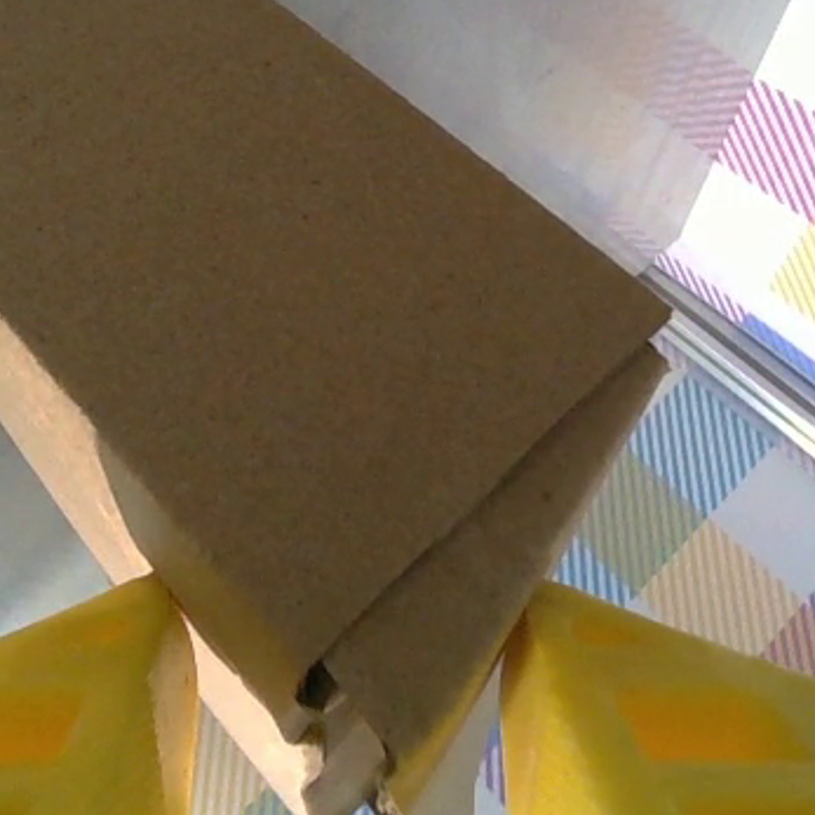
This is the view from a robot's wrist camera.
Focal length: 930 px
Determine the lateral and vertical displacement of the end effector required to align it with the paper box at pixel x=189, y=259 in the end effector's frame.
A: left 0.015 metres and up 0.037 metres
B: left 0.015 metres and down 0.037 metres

A

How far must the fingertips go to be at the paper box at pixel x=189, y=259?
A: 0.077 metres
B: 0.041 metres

B

